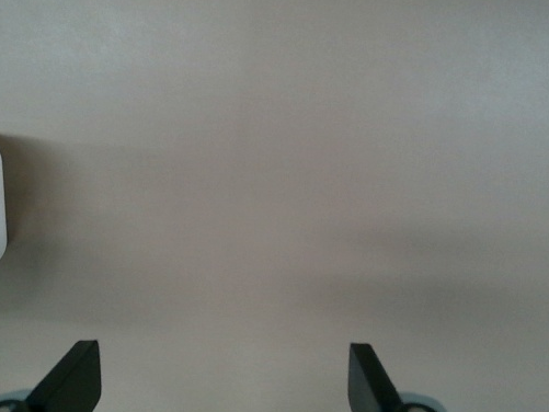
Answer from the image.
Point x=509, y=315 appears at a camera distance of 61.7 cm.
Comparing point x=436, y=372 with point x=99, y=77, the nearer to the camera is point x=99, y=77.
The photo places point x=434, y=210 at a depth of 58.3 cm.
From the viewpoint of this photo, point x=436, y=61 is 54.2 cm away.
